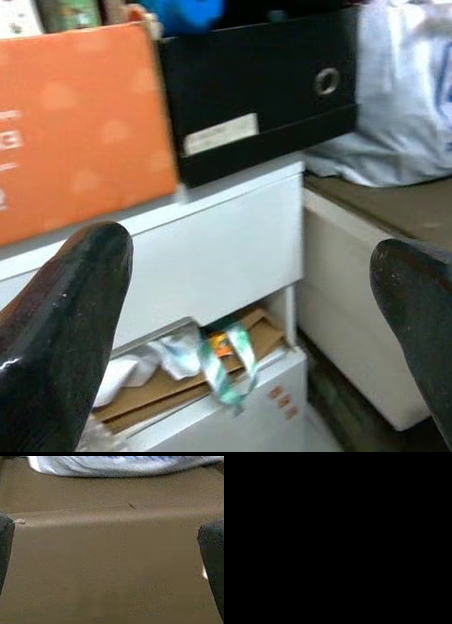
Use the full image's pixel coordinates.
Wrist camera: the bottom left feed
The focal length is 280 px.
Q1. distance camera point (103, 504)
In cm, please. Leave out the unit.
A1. 33.0

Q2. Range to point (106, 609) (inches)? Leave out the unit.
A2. 12.4

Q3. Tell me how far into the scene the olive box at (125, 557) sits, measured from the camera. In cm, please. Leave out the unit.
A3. 29.6

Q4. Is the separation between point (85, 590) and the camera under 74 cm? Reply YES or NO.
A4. YES

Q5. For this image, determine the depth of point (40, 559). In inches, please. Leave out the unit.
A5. 11.0

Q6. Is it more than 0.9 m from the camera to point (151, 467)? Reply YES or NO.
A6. NO

